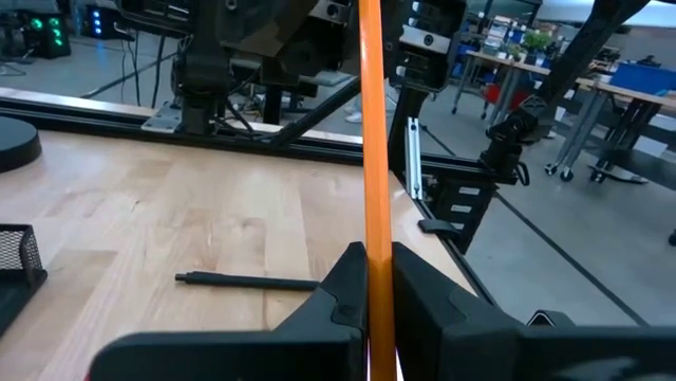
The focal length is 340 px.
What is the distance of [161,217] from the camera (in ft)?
1.249

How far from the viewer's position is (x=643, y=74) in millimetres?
2852

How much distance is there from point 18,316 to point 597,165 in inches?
176.32

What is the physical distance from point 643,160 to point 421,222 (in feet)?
12.722

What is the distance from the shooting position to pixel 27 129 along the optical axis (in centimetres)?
44.9

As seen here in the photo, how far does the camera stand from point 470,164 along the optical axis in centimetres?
70.7

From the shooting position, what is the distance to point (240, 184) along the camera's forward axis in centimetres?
48.3

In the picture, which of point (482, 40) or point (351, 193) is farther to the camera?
point (482, 40)

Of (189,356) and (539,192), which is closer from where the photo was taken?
(189,356)

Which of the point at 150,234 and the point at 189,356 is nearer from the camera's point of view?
the point at 189,356

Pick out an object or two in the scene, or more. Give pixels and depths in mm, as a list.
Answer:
- orange pencil (371, 126): 97 mm

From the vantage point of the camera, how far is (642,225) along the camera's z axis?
2.851 meters

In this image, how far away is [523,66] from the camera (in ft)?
12.262

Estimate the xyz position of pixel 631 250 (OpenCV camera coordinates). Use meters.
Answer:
(2.069, 0.400, 2.411)

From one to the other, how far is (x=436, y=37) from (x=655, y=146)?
4.267 metres

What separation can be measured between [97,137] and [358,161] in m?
0.422

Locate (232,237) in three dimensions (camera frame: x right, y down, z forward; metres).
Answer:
(-0.119, 0.048, 0.375)

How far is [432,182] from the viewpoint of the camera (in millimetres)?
675
